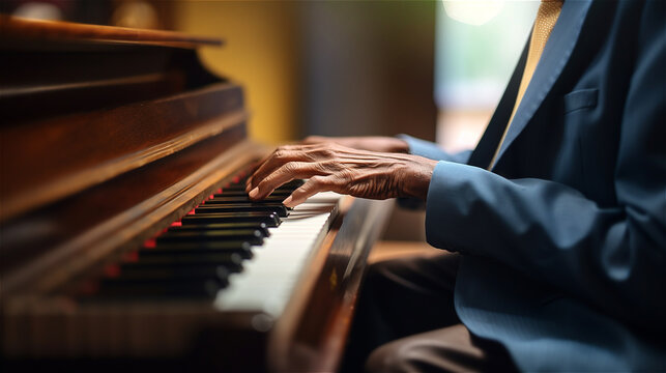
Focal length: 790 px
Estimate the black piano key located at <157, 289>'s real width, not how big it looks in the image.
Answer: 1.2 centimeters
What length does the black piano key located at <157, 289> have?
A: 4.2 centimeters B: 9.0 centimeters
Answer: B
